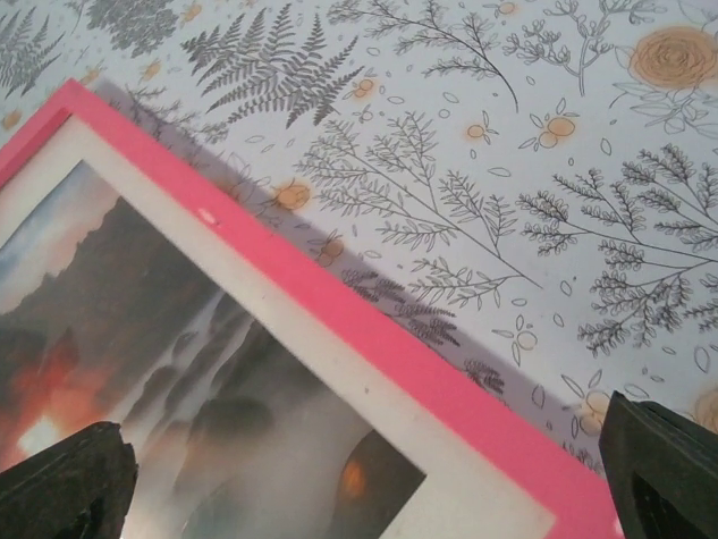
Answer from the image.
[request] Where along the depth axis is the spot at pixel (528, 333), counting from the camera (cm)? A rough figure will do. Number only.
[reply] 21
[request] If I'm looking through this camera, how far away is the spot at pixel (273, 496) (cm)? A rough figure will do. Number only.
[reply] 21
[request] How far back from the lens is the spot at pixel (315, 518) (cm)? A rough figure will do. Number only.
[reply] 20
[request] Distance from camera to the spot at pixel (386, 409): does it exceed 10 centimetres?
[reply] Yes.
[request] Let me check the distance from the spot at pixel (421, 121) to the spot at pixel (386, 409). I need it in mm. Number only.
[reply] 158
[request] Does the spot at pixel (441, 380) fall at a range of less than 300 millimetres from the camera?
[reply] Yes.
